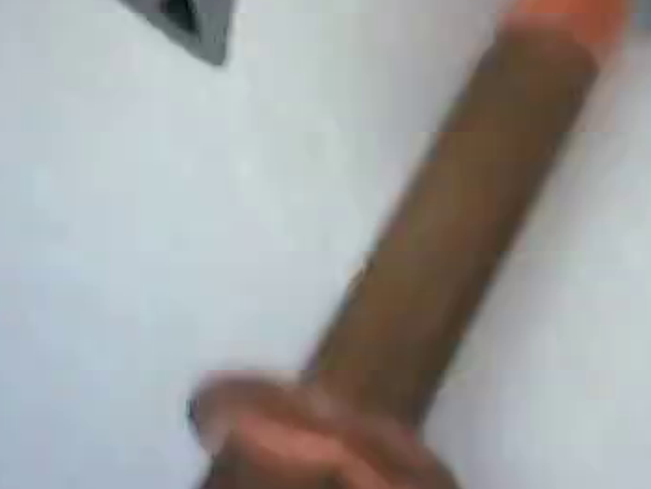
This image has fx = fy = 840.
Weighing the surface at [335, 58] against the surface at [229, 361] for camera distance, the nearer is the surface at [335, 58].
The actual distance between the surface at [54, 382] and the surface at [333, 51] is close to 101mm.
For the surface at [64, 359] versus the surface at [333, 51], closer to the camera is the surface at [333, 51].
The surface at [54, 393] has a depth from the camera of 197mm.
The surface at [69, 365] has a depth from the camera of 192mm.
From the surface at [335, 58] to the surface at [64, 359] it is 93mm.
